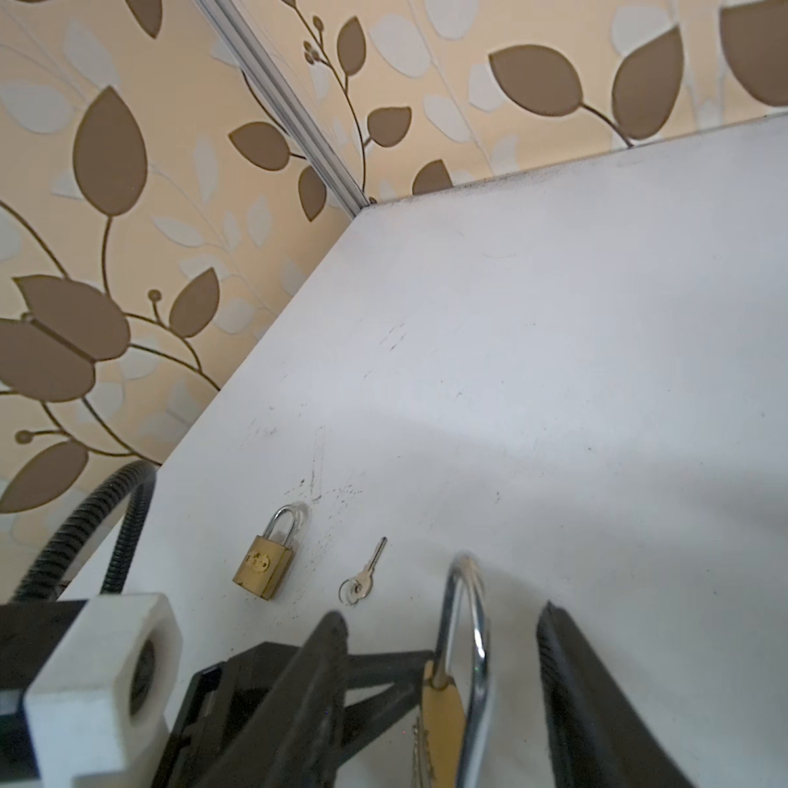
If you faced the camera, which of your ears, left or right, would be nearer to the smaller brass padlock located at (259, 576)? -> right
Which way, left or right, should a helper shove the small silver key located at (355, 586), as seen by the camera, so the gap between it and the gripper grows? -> left
